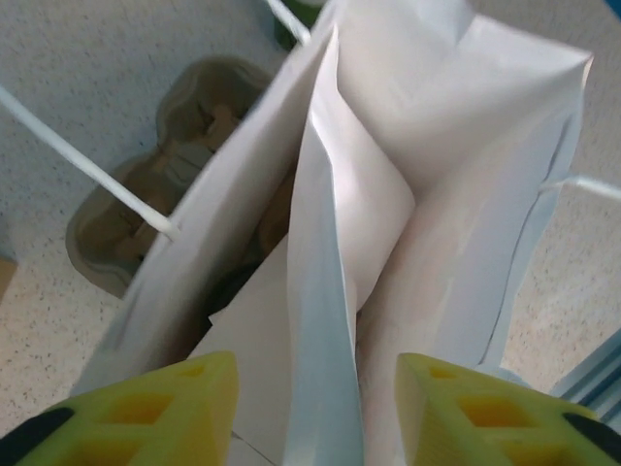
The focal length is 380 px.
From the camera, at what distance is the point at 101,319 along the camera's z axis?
33.8 centimetres

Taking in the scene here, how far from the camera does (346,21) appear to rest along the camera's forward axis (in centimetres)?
17.5

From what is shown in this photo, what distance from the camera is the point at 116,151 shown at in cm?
37.7

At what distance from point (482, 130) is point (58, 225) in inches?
14.36

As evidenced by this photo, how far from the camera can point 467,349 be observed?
13.5cm

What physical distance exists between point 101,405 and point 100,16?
479 millimetres

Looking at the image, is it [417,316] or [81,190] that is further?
[81,190]

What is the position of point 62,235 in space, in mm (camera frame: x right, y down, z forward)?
(-232, 3, 350)

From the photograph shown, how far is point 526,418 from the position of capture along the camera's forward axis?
6.4 cm

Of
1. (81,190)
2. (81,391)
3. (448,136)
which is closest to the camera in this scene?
(81,391)

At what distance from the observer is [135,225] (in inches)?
12.14

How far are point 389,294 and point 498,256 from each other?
0.391 feet

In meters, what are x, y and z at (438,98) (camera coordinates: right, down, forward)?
(0.066, -0.069, 0.194)

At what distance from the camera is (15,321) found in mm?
326

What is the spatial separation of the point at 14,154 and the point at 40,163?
0.025 metres

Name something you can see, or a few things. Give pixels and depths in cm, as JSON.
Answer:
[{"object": "brown pulp cup carrier", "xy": [105, 231], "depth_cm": 28.4}]

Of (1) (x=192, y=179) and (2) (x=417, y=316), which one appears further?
(1) (x=192, y=179)

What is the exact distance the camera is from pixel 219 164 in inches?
4.87
